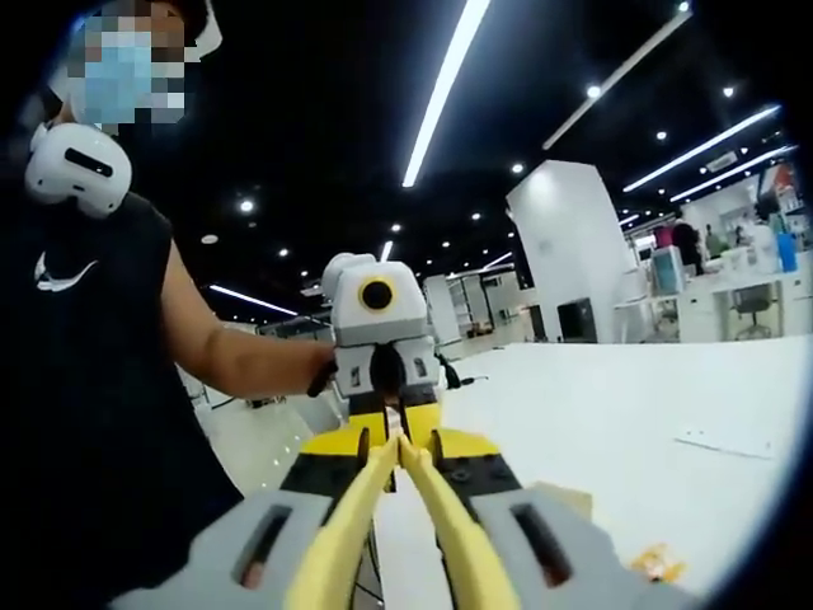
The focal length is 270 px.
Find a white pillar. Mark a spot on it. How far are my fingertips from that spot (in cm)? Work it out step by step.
Where the fingertips would meet: at (423, 421), depth ≈ 12.8 cm
White pillar: at (436, 289), depth ≈ 566.6 cm
Ahead = object depth - fingertip depth = 566.6 - 12.8 = 553.8 cm
Right of the fingertips ≈ 73.4 cm
Down from the fingertips ≈ -55.0 cm
Total distance = √(ahead² + right² + down²) = √(553.8² + 73.4² + (-55.0)²) = 561.3 cm
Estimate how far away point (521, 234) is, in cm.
332.9
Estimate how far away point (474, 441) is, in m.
0.09
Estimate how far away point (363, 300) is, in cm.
21.0
